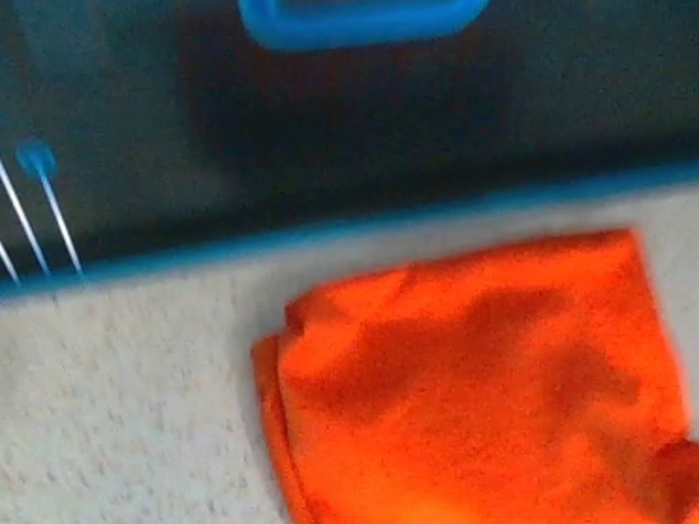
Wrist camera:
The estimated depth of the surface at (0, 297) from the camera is 445 mm.
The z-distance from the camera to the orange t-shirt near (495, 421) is 370 mm.
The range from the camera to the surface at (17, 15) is 329 mm.
